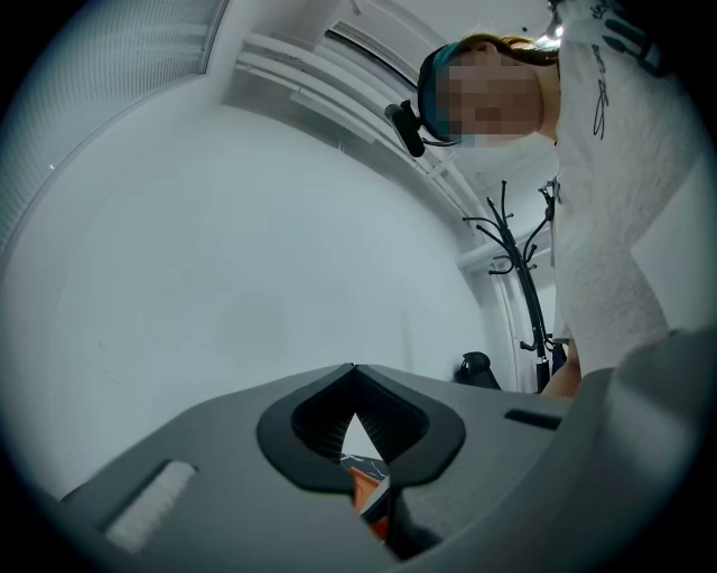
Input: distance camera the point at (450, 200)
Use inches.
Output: The estimated depth of the point at (450, 200) from the camera is 71.4 inches.
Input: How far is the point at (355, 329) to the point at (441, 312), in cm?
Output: A string stretched from the point at (355, 329) to the point at (441, 312) would measure 84.0 centimeters.
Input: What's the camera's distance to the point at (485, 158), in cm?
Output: From where the picture was taken, the point at (485, 158) is about 171.5 centimeters away.
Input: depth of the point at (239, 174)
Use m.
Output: The point at (239, 174) is at a depth of 0.688 meters.
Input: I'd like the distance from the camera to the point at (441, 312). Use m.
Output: The point at (441, 312) sits 1.269 meters from the camera.
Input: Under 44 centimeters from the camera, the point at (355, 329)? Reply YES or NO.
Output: NO
